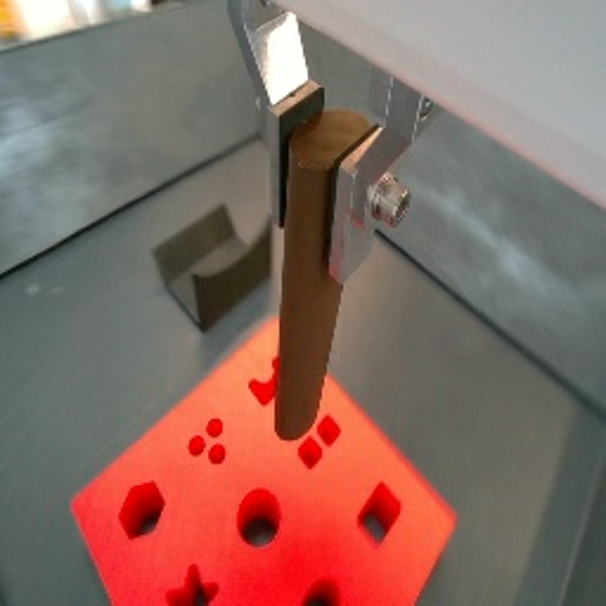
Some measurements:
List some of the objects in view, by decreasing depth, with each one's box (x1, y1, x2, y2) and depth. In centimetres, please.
1. dark gray bracket: [154, 206, 270, 331]; 51.9 cm
2. red board with holes: [73, 322, 454, 606]; 30.9 cm

